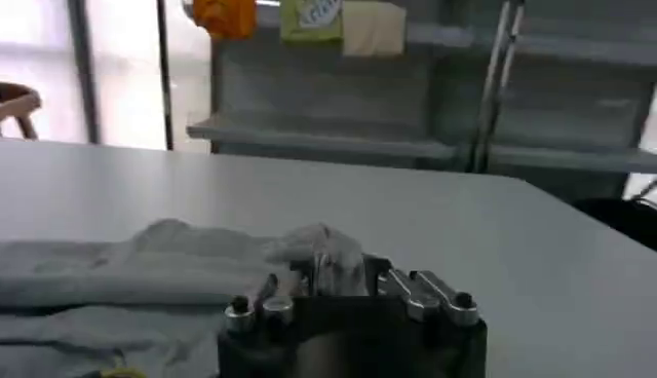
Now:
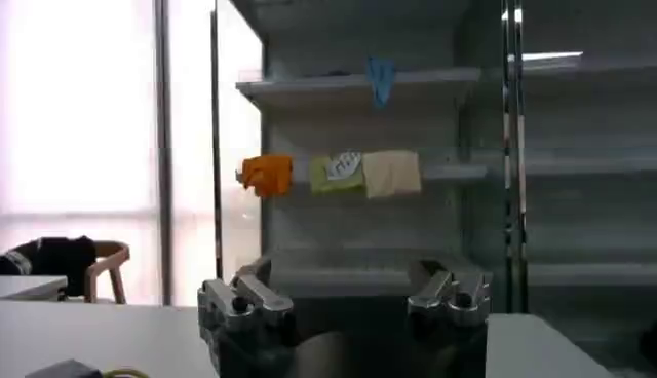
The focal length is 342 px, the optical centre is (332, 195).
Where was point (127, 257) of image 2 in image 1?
[38, 105]
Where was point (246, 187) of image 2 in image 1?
[197, 25]
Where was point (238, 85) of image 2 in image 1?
out of view
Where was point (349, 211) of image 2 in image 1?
[313, 73]
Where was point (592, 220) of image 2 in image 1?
[545, 111]
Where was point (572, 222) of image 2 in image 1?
[528, 111]
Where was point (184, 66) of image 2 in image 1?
out of view
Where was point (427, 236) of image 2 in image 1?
[391, 110]
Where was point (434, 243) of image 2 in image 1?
[397, 119]
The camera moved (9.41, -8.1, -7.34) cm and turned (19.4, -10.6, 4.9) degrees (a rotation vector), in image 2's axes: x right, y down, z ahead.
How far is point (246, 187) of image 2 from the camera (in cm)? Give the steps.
In image 1: (197, 25)
Lens distortion: small
Corrected for the turn = (197, 25) rotated by (-19.4, 10.6, -4.9) degrees = (268, 166)
Disparity in x = 268 - 246 = 22 px
Pixels from centre = 268 - 332 = -64 px
Depth = (focal length · move right - pixels from centre · move ahead) / disparity = (342 · 9.41 - (-64) · (-7.34)) / 22 = (3218.22 - 469.76) / 22 = 2748.46 / 22 = 124.9 cm
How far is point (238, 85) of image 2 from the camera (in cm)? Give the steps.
In image 1: out of view, so can't triangulate
Depth by eye ≈ 129.5 cm
